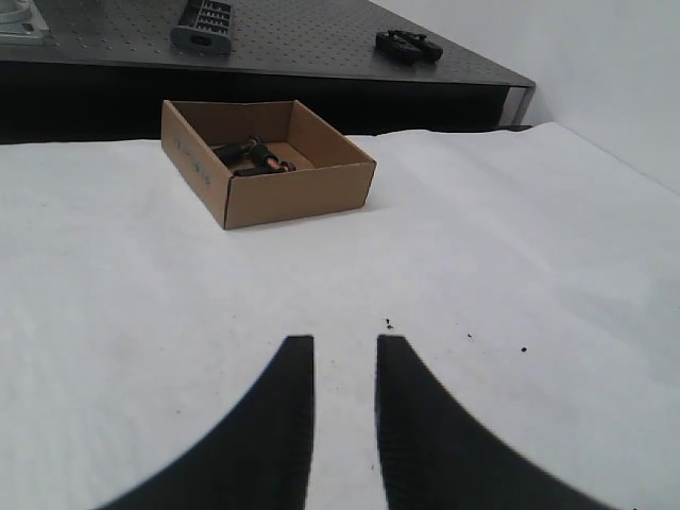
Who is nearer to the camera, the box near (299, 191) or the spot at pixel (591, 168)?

The box near (299, 191)

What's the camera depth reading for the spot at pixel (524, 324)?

Approximately 16.0in

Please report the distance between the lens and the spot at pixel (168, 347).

Approximately 12.3in

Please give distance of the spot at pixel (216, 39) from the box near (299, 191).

Approximately 11.0in

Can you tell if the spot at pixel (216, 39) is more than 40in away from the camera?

No

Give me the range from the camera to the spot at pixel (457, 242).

Approximately 19.3in

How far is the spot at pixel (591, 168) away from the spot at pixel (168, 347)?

Approximately 25.5in

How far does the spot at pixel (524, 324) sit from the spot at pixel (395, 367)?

Approximately 13.3in

